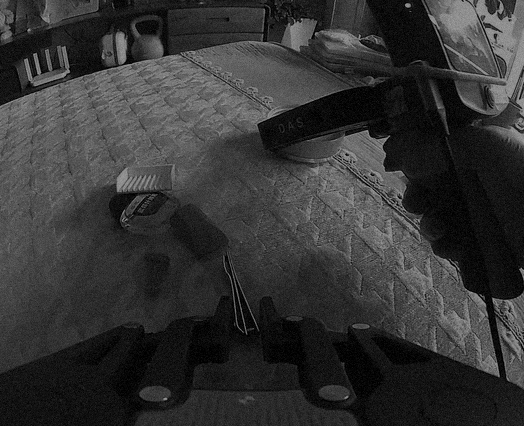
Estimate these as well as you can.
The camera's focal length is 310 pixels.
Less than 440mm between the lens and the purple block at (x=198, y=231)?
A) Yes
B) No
A
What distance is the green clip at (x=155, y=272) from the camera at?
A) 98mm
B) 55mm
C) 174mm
C
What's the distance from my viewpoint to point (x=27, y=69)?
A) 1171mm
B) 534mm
A
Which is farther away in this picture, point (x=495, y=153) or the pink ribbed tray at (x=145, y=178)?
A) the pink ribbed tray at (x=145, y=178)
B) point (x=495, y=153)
A
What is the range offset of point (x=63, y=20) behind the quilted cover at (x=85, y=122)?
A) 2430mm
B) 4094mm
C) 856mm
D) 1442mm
C
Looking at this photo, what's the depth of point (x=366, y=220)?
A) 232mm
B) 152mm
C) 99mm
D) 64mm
A
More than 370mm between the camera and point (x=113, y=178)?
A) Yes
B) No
B
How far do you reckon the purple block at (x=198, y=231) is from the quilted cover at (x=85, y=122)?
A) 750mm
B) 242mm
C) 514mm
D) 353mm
B
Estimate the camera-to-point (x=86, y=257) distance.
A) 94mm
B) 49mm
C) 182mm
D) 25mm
C
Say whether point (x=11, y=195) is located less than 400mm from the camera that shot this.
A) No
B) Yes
B
